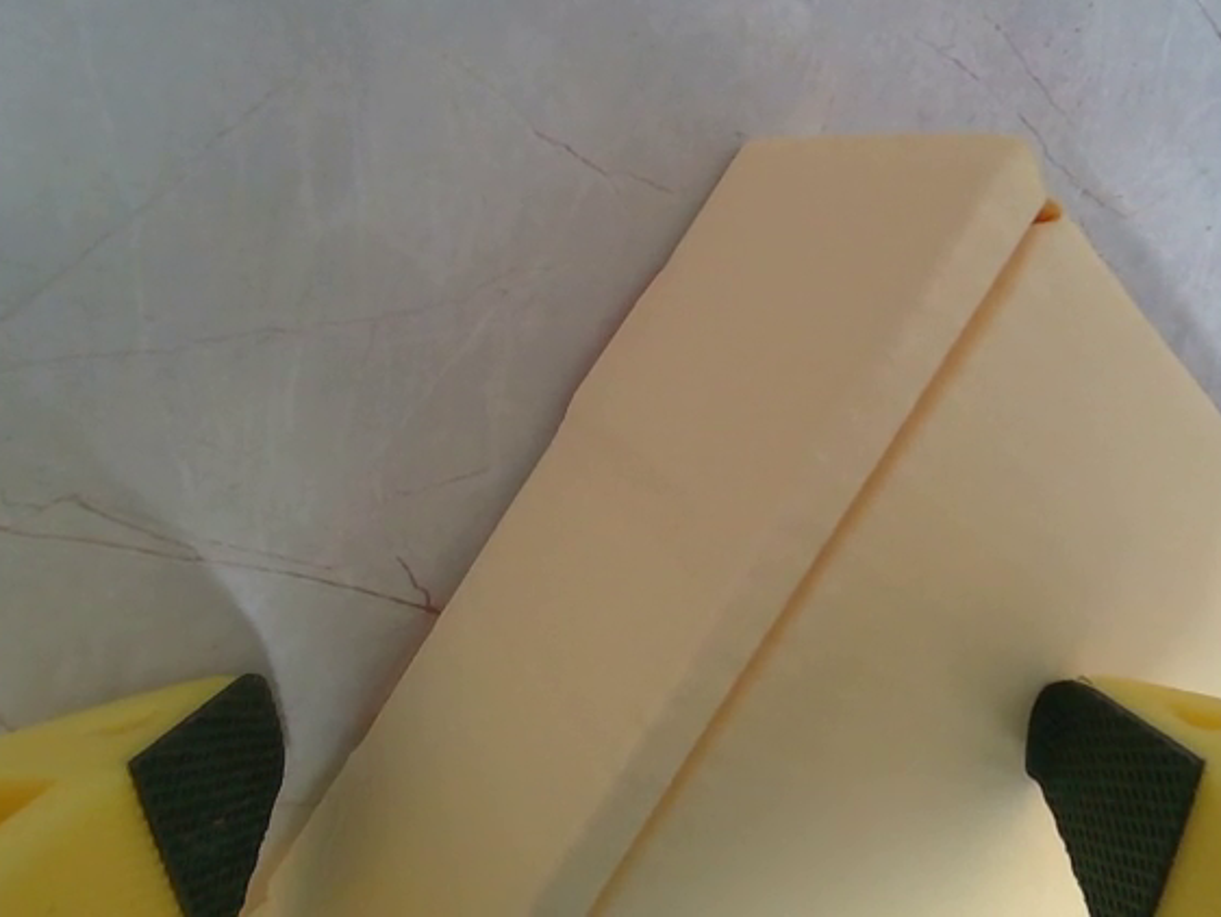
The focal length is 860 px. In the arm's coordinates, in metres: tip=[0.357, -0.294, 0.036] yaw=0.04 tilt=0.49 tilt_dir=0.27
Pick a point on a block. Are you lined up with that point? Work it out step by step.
Block: at (883, 476)
Where the gripper would land: (657, 721)
Offset right in the image ≈ 0.011 m
Offset up in the image ≈ 0.035 m
Image right, in the arm's axes = (cos(yaw), sin(yaw)) = (cos(0.04), sin(0.04)) = (0.999, 0.040)
Image up, in the arm's axes = (-sin(yaw), cos(yaw)) = (-0.040, 0.999)
Move = offset right × image right + offset up × image up = 0.011 × (0.999, 0.040) + 0.035 × (-0.040, 0.999) = (0.010, 0.035) m
Target = tip + move = (0.357, -0.294) + (0.010, 0.035) = (0.367, -0.259) m
Length of the move = √(0.010² + 0.035²) = 0.036 m
Lined up (within 0.02 m)? 0.036 ≥ 0.02, so no
